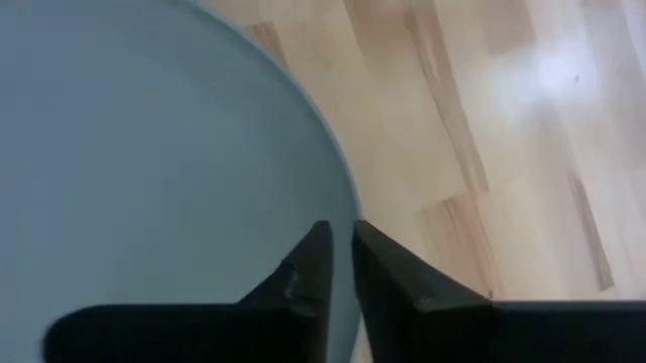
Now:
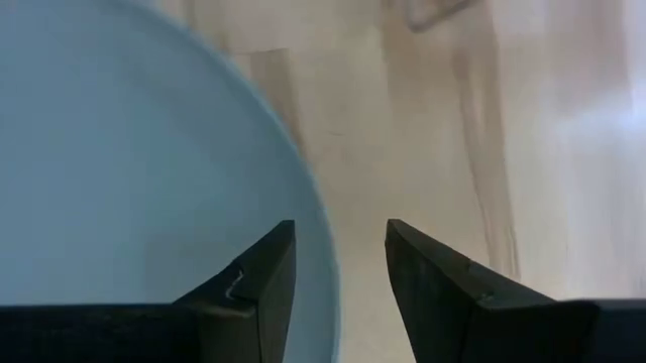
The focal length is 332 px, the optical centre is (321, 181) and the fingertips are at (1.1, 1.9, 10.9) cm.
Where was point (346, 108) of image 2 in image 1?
[331, 65]
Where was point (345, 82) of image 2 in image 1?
[326, 43]
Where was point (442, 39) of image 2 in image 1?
[393, 1]
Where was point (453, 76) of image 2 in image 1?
[406, 29]
